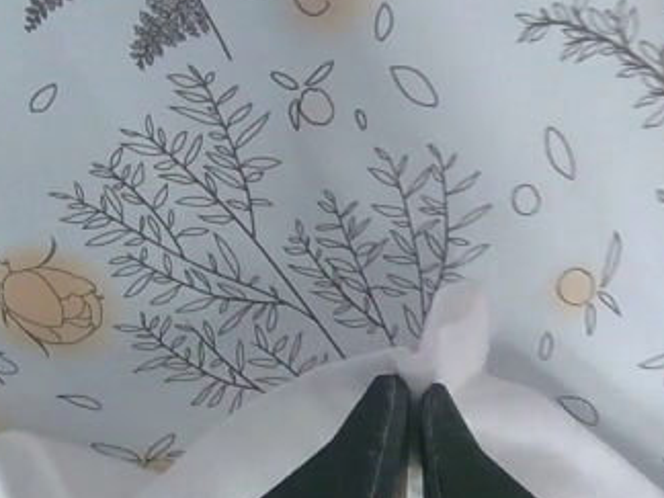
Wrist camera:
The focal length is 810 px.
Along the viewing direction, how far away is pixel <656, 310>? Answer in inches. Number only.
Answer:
7
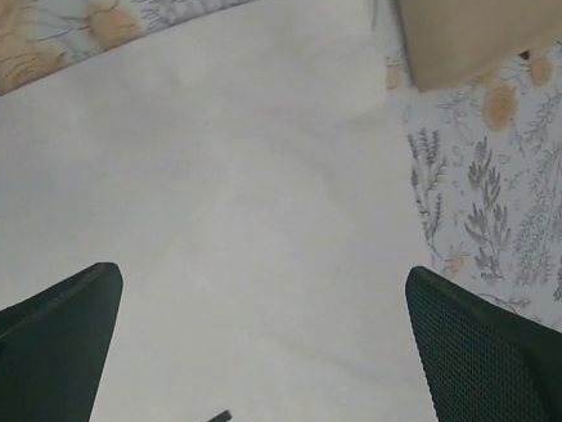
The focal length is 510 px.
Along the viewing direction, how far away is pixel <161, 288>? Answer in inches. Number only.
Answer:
10
